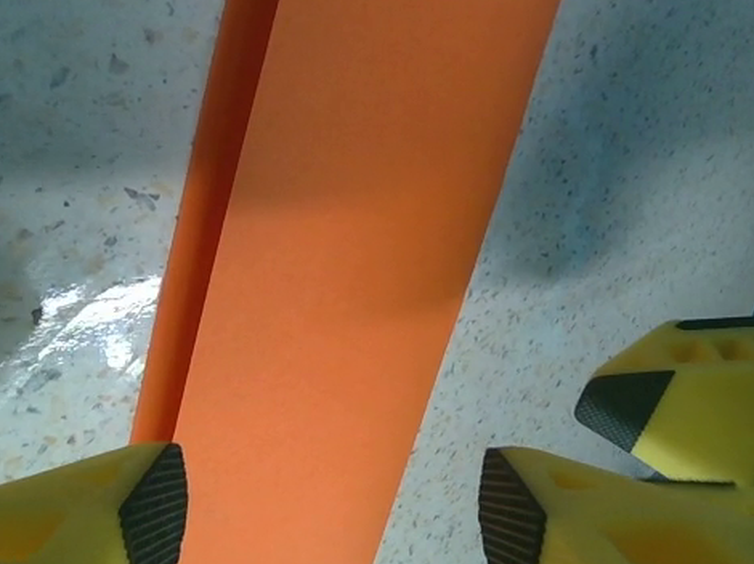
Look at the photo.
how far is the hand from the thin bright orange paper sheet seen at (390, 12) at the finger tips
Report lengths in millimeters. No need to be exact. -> 91
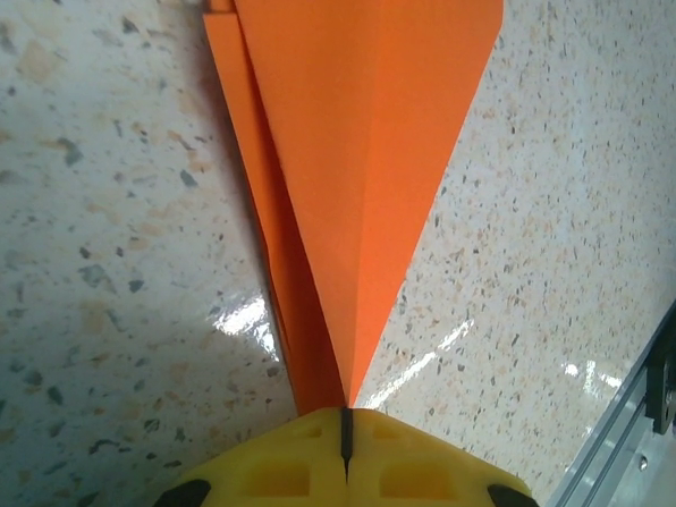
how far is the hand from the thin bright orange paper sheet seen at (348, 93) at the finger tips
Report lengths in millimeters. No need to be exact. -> 69
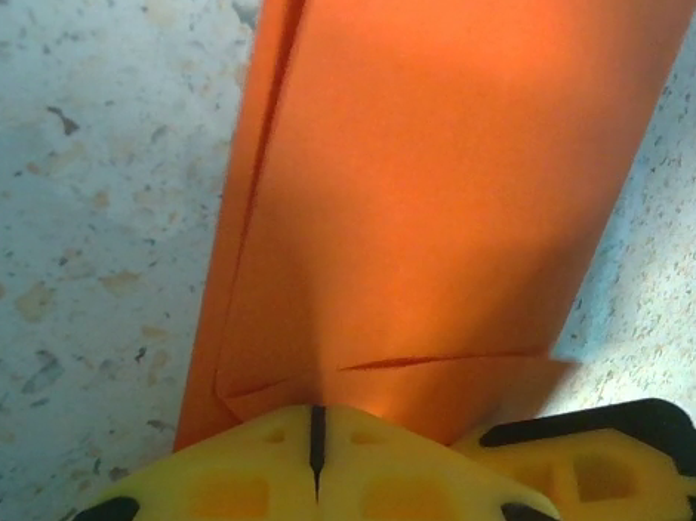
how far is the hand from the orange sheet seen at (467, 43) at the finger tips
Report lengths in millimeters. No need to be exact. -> 65
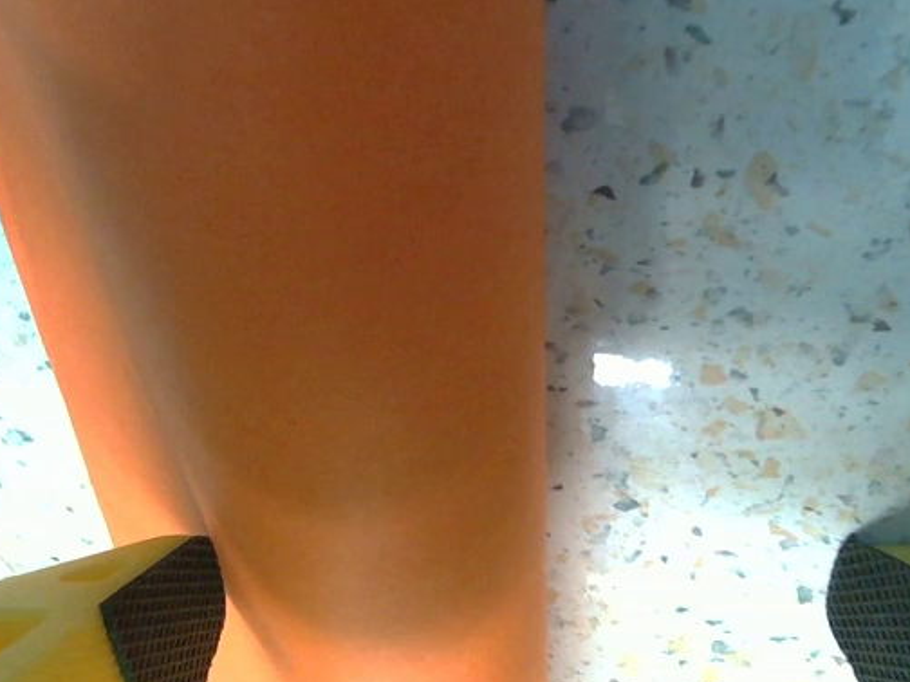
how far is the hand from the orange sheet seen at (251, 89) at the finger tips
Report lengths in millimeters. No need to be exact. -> 67
